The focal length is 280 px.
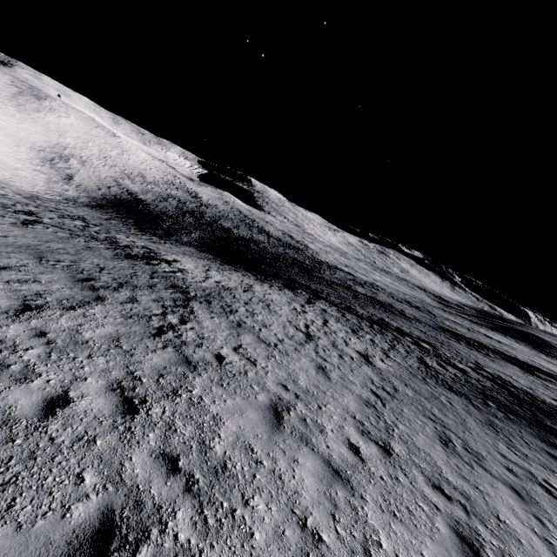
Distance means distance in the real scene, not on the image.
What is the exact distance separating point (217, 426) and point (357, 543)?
280cm

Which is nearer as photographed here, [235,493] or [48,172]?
[235,493]

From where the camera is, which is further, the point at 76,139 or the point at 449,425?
the point at 76,139

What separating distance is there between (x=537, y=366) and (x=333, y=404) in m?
35.4

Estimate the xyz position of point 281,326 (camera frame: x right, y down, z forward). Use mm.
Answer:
(153, 2425, 13984)

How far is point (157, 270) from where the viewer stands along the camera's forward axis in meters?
16.4

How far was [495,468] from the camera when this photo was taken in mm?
8062

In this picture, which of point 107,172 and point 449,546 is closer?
point 449,546

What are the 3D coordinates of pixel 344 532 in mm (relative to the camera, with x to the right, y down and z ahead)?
(976, 3768, 4137)

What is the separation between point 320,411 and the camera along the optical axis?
24.0ft

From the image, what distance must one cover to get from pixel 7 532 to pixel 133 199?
3119 inches

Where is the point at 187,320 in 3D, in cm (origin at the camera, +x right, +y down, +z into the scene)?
(-322, 150, 987)

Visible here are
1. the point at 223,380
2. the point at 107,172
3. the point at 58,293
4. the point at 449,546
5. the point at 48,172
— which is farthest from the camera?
the point at 107,172

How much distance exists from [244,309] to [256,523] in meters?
11.0

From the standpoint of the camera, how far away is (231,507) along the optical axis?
12.4ft

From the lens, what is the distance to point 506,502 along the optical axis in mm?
6633

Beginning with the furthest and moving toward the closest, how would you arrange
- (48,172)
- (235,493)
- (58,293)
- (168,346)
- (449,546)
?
(48,172)
(58,293)
(168,346)
(449,546)
(235,493)

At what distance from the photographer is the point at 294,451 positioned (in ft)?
17.7

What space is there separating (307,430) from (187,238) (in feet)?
172

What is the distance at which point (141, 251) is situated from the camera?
71.6 ft

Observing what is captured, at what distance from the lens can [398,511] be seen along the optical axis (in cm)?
500

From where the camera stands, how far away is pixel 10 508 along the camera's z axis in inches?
112

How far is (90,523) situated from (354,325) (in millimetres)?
20338
